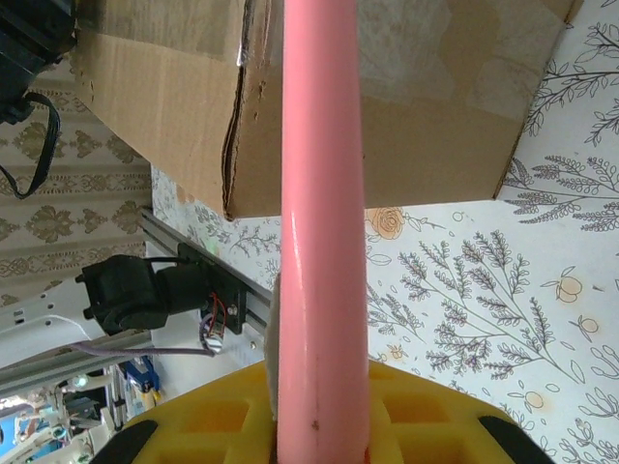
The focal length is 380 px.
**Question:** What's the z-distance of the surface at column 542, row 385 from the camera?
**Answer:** Roughly 20 centimetres.

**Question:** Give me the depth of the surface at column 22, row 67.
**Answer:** Roughly 20 centimetres.

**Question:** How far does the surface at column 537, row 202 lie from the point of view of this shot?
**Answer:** Roughly 19 centimetres.

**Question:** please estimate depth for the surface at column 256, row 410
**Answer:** Roughly 7 centimetres.

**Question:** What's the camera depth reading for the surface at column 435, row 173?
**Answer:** Roughly 17 centimetres.

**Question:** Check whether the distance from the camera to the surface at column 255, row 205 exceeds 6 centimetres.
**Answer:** Yes.

